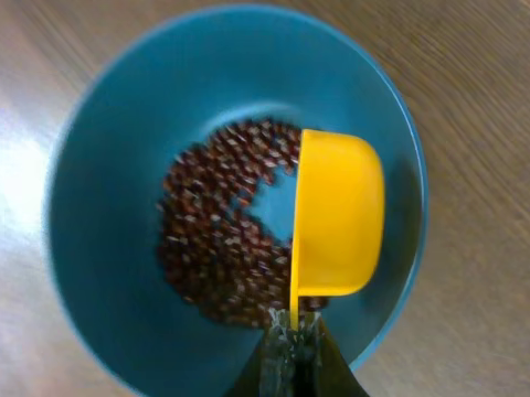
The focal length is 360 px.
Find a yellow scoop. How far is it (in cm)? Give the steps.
Location: (338, 235)
Edges: (334, 295), (344, 135)
Size in the image = √((344 - 334)² + (295 - 135)²) = 160 px
Actual size ≈ 5.3 cm
Distance from the camera = focal length · actual size / size in the image = 360 · 5.3 / 160 = 11.9 cm
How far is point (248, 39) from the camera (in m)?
0.171
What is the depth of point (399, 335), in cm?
21.8
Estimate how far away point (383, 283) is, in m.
0.144
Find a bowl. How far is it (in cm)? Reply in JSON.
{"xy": [236, 62], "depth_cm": 18.4}
